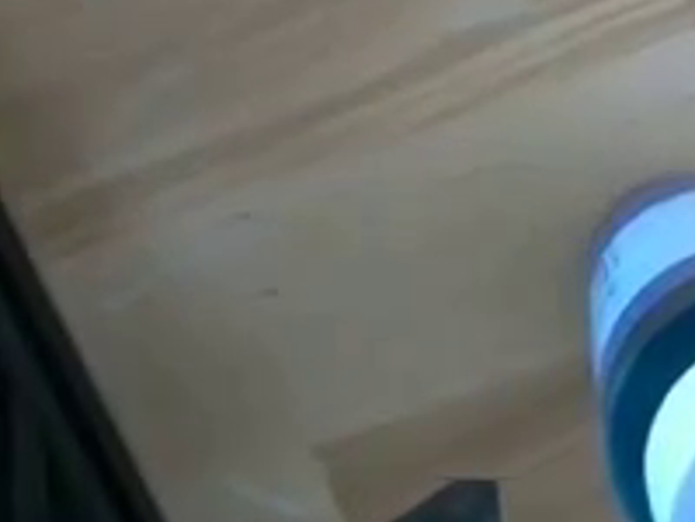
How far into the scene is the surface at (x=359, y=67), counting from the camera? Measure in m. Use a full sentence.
The distance between the lens and the surface at (x=359, y=67) is 0.186 m.

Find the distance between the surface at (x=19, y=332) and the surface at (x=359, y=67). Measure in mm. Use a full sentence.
The segment joining the surface at (x=19, y=332) and the surface at (x=359, y=67) has a length of 67 mm.

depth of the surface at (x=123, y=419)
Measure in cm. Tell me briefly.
The surface at (x=123, y=419) is at a depth of 20.6 cm.

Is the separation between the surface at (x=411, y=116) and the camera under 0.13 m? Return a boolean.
false

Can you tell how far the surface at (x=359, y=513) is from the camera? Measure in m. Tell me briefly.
The surface at (x=359, y=513) is at a depth of 0.203 m.

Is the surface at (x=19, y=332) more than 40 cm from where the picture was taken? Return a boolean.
false

